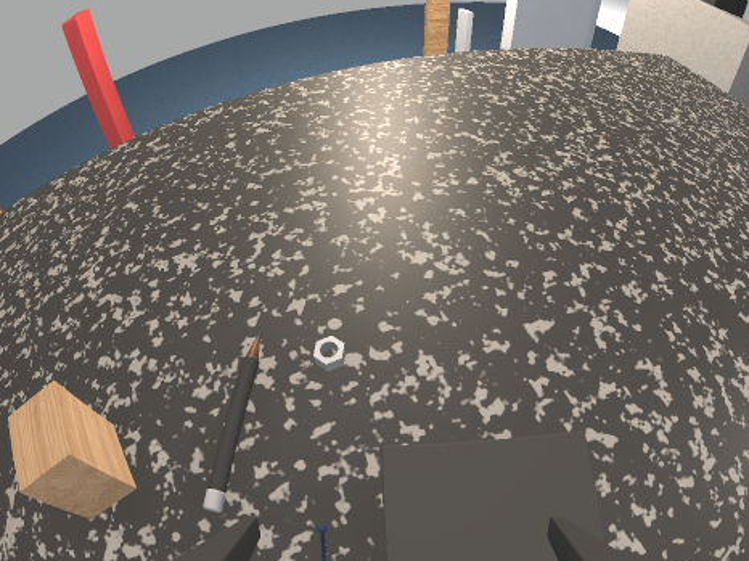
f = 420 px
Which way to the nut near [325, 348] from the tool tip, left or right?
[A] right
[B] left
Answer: [B]
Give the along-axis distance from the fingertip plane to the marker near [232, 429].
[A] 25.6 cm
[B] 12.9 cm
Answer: [B]
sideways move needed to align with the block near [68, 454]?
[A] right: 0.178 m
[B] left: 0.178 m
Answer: [B]
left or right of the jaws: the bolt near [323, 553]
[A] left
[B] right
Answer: [A]
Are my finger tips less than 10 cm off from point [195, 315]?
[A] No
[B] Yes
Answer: [A]
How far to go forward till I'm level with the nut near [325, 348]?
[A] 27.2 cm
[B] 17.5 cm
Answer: [B]
